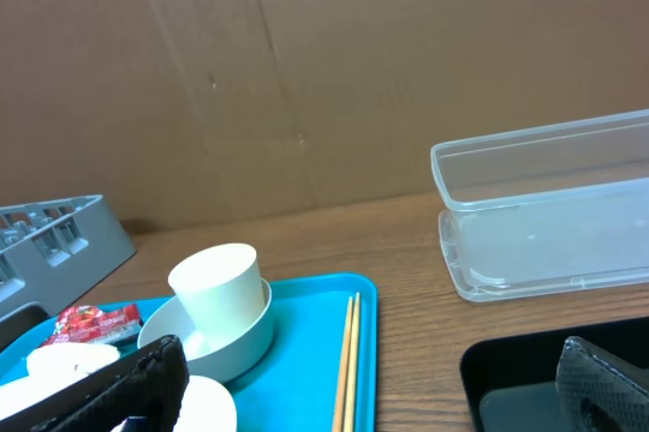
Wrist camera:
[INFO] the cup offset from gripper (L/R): 13.8 centimeters left
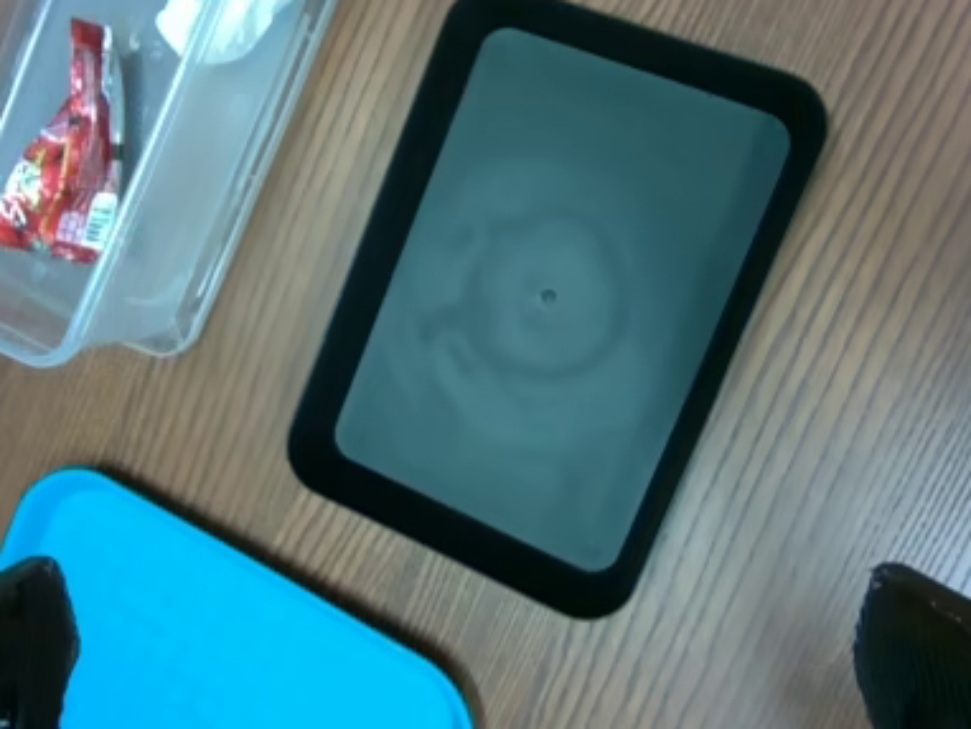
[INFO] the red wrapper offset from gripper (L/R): 22.7 centimeters left
